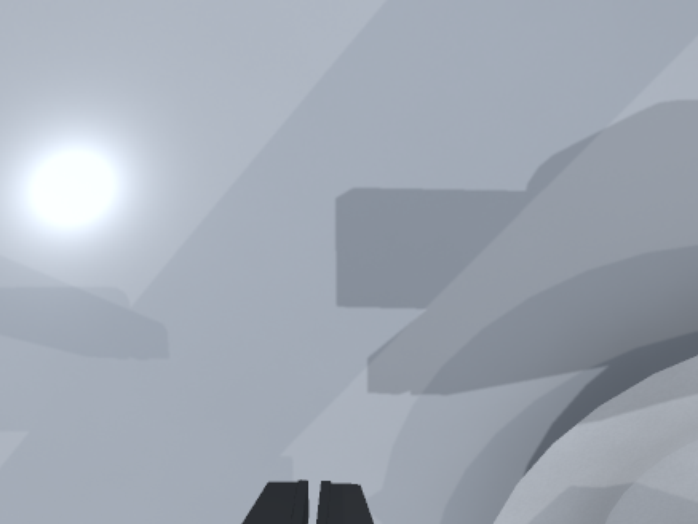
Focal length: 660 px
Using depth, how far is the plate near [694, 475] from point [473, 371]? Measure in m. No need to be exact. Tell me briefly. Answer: The estimated distance from point [473, 371] to the plate near [694, 475] is 0.06 m.
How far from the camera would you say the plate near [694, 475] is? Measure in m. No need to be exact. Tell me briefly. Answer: The camera sees the plate near [694, 475] at a depth of 0.16 m.
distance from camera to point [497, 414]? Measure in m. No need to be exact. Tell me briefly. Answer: In camera coordinates, point [497, 414] has a depth of 0.16 m.
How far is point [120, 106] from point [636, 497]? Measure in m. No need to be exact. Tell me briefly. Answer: Measured in 3D, the distance from point [120, 106] to point [636, 497] is 0.15 m.
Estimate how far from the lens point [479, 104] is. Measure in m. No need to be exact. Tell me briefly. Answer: Looking through the camera, point [479, 104] is about 0.13 m away.
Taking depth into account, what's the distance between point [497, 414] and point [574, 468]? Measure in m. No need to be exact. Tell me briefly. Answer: Measured in 3D, the distance from point [497, 414] to point [574, 468] is 0.02 m.
